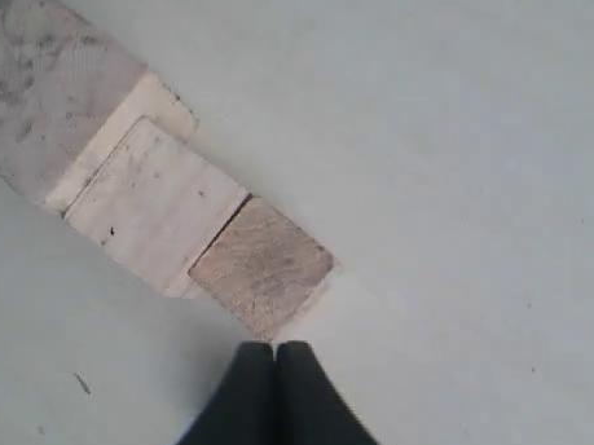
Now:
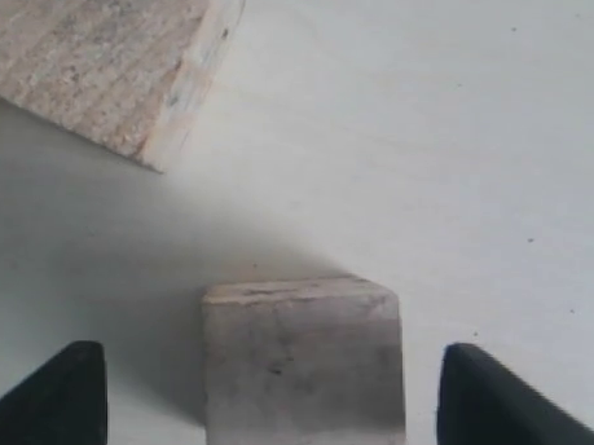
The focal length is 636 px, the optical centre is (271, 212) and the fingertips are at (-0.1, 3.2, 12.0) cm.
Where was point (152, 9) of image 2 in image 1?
[290, 287]
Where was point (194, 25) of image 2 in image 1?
[304, 298]
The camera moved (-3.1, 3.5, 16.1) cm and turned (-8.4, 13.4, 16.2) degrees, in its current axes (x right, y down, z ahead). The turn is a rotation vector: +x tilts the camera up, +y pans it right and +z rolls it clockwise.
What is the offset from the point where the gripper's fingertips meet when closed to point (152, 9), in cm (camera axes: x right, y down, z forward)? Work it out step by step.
Match in image 1: (290, 287)
Lens distortion: small
Corrected for the turn = (290, 287) rotated by (8.4, -13.4, -16.2) degrees = (149, 208)
Parallax in y = 208 − 9 = 199 px
Pixels from centre = 208 − 212 = -4 px
Depth = (focal length × move down − pixels from centre × move ahead) / parallax = (636 × 3.5 − (-4) × 16.1) / 199 = (2226 − (-64.4)) / 199 = 2290.4 / 199 = 11.5 cm
Right of the camera = (x − centre x) × depth / focal length = (152 − 271) × 11.5 / 636 = -2.2 cm
Down from the camera = (y − centre y) × depth / focal length = (9 − 212) × 11.5 / 636 = -3.7 cm
Offset = (right, down, depth) − fingertips = (-2.2, -3.7, 11.5) − (-0.1, 3.2, 12.0) = (-2.1, -6.9, -0.5) cm
Would the fingertips close on that exact spot? no
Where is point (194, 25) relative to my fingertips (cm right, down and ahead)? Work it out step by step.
Match in image 1: (304, 298)
Lens distortion: small
Corrected for the turn = (304, 298) rotated by (8.4, -13.4, -16.2) degrees = (166, 214)
Parallax in y = 214 − 25 = 189 px
Pixels from centre = 214 − 212 = 2 px
Depth = (focal length × move down − pixels from centre × move ahead) / parallax = (636 × 3.5 − 2 × 16.1) / 189 = (2226 − 32.2) / 189 = 2193.8 / 189 = 11.6 cm
Right of the camera = (x − centre x) × depth / focal length = (194 − 271) × 11.6 / 636 = -1.4 cm
Down from the camera = (y − centre y) × depth / focal length = (25 − 212) × 11.6 / 636 = -3.4 cm
Offset = (right, down, depth) − fingertips = (-1.4, -3.4, 11.6) − (-0.1, 3.2, 12.0) = (-1.3, -6.6, -0.4) cm
Would the fingertips close on that exact spot? no
